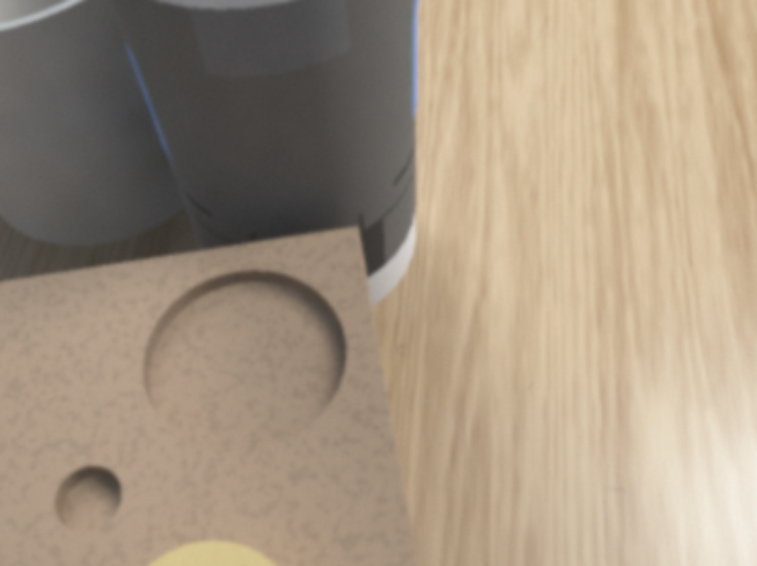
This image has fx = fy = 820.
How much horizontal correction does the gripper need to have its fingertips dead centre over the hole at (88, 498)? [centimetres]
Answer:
6 centimeters
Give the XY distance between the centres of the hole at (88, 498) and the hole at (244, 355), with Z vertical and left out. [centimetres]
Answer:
4 centimeters
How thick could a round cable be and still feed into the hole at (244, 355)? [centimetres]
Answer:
4 centimeters
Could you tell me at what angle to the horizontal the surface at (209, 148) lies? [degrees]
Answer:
90 degrees
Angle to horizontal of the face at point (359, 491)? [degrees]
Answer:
0 degrees
